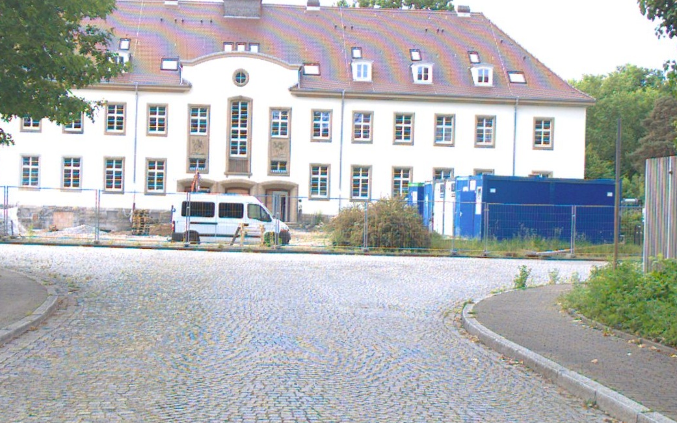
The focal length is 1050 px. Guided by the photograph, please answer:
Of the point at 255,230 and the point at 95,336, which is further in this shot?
the point at 255,230

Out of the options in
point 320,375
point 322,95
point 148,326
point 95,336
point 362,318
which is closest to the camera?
point 320,375

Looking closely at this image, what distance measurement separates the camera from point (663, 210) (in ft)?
72.2

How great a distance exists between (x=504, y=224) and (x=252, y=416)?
125 ft

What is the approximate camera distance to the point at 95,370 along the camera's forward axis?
995cm

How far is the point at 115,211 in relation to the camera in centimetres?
7408

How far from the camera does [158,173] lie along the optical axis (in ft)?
245

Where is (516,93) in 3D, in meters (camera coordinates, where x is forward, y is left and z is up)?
(76.28, -12.76, 8.07)

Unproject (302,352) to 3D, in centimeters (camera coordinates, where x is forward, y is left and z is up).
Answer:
(1127, 39, -144)

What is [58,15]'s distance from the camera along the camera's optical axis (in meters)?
17.9

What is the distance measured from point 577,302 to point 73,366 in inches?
368

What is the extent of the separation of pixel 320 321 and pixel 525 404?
5.75 meters

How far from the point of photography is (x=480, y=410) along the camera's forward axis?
8.51 m

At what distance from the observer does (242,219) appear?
46473 millimetres

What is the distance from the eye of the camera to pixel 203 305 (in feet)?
53.5

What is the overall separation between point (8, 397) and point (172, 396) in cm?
132

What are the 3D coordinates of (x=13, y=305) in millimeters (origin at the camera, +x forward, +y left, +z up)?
(15290, 4801, -1328)

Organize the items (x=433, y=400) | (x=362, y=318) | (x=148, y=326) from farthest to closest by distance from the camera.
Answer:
(x=362, y=318)
(x=148, y=326)
(x=433, y=400)

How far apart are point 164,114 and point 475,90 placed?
73.4 feet

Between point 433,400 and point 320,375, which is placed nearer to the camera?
point 433,400

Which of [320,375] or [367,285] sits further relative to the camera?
[367,285]

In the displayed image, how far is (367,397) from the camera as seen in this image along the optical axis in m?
8.63

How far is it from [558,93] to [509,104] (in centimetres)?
359
